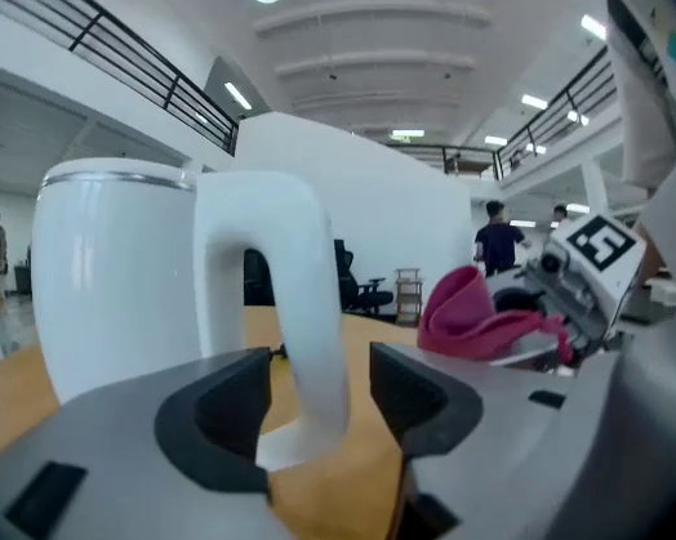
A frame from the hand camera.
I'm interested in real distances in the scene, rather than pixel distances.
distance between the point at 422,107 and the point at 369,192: 5.77 m
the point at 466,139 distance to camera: 5.33 m
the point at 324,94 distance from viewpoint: 4.90 m
